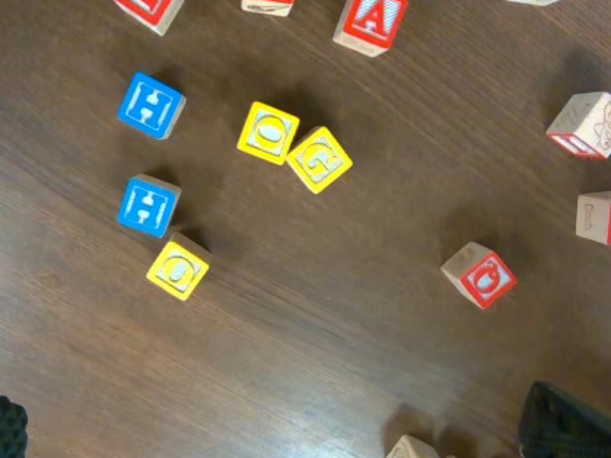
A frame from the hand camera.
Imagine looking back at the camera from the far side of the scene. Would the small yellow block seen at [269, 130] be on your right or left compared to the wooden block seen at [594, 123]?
Right
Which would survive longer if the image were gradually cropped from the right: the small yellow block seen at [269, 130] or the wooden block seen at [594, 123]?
The small yellow block
